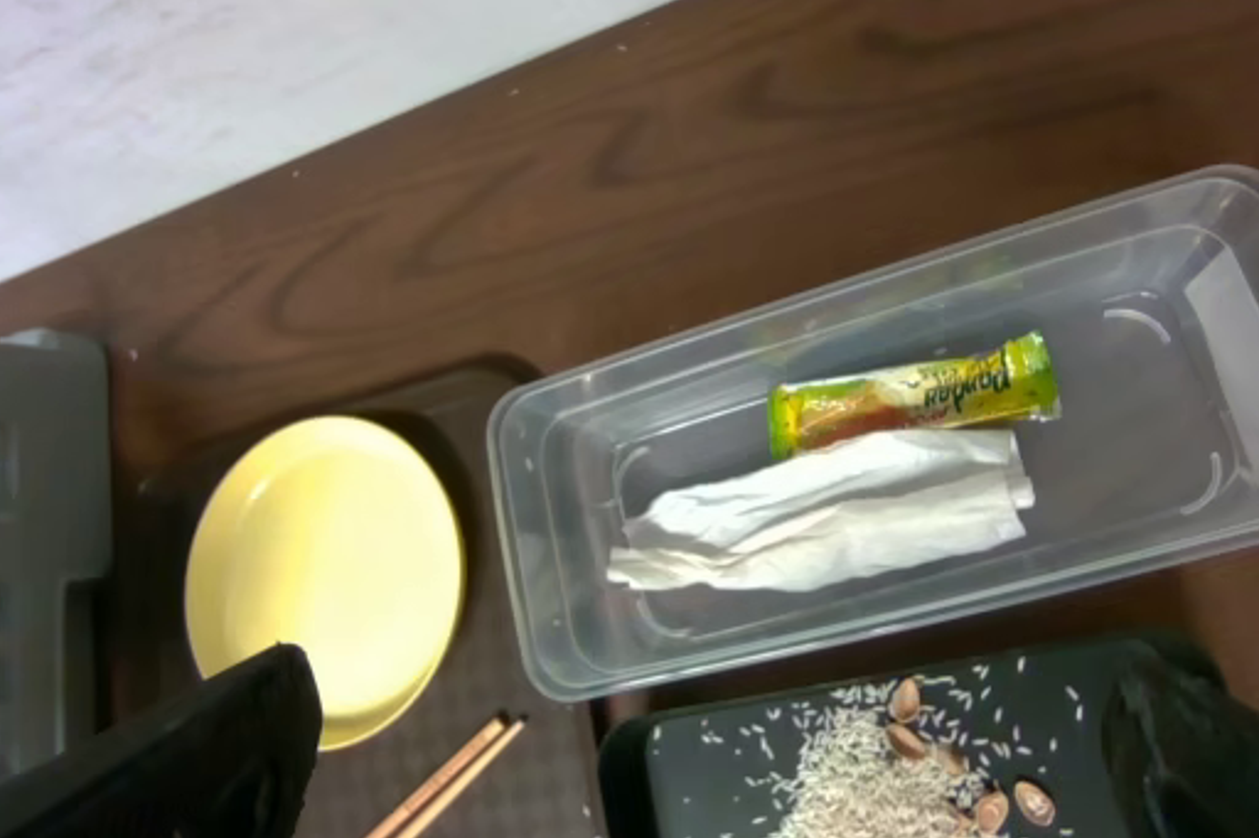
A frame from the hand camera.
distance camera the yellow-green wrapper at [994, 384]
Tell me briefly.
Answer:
From where the picture was taken, the yellow-green wrapper at [994, 384] is about 36.4cm away.
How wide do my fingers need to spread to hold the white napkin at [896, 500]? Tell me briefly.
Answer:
The estimated width of the white napkin at [896, 500] is 6.2cm.
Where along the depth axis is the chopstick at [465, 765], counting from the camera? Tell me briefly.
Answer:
The z-distance from the camera to the chopstick at [465, 765] is 42.5cm.
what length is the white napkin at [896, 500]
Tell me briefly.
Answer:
The estimated length of the white napkin at [896, 500] is 19.4cm.
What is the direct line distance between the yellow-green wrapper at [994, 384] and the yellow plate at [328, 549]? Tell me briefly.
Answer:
The yellow-green wrapper at [994, 384] and the yellow plate at [328, 549] are 38.3cm apart.
